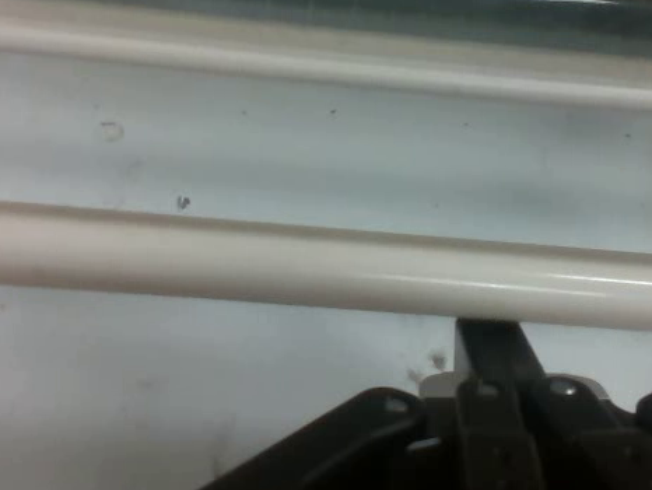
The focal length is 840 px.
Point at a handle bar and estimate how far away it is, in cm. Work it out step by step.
Position in the image: (350, 268)
Endpoints: (344, 309), (351, 232)
Apparent size = √((351 - 344)² + (309 - 232)²) = 77 px
Actual size ≈ 1.7 cm
Depth = focal length × actual size / apparent size = 840 × 1.7 / 77 = 18.5 cm
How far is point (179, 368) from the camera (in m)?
0.30
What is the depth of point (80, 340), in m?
0.30
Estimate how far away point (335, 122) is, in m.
0.39
